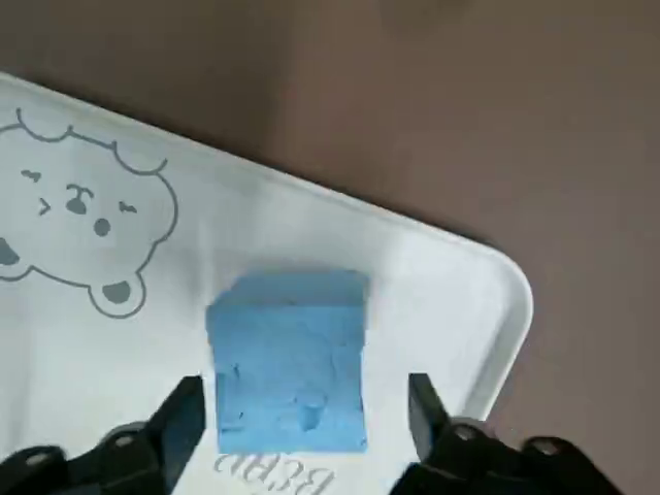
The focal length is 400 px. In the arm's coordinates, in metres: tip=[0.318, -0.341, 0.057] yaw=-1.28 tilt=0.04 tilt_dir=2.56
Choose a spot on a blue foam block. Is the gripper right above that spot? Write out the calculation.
Blue foam block: at (285, 330)
Going straight down, the gripper lands at: (309, 389)
Offset right in the image ≈ -0.008 m
Offset up in the image ≈ 0.026 m
Image right, in the arm's axes = (cos(yaw), sin(yaw)) = (cos(-1.28), sin(-1.28)) = (0.287, -0.958)
Image up, in the arm's axes = (-sin(yaw), cos(yaw)) = (0.958, 0.287)
Move = offset right * image right + offset up * image up = -0.008 * (0.287, -0.958) + 0.026 * (0.958, 0.287) = (0.023, 0.015) m
Goal = tip + move = (0.318, -0.341) + (0.023, 0.015) = (0.341, -0.326) m
Distance to move = sqrt(0.023^2 + 0.015^2) = 0.027 m
Lined up (within 0.02 m)? 0.027 >= 0.02, so no
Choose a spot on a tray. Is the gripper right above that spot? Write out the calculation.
Tray: at (131, 222)
Going straight down, the gripper lands at: (309, 389)
Offset right in the image ≈ -0.093 m
Offset up in the image ≈ 0.062 m
Image right, in the arm's axes = (cos(yaw), sin(yaw)) = (cos(-1.28), sin(-1.28)) = (0.287, -0.958)
Image up, in the arm's axes = (-sin(yaw), cos(yaw)) = (0.958, 0.287)
Move = offset right * image right + offset up * image up = -0.093 * (0.287, -0.958) + 0.062 * (0.958, 0.287) = (0.033, 0.107) m
Goal = tip + move = (0.318, -0.341) + (0.033, 0.107) = (0.351, -0.234) m
Distance to move = sqrt(0.033^2 + 0.107^2) = 0.112 m
Lined up (within 0.02 m)? 0.112 >= 0.02, so no
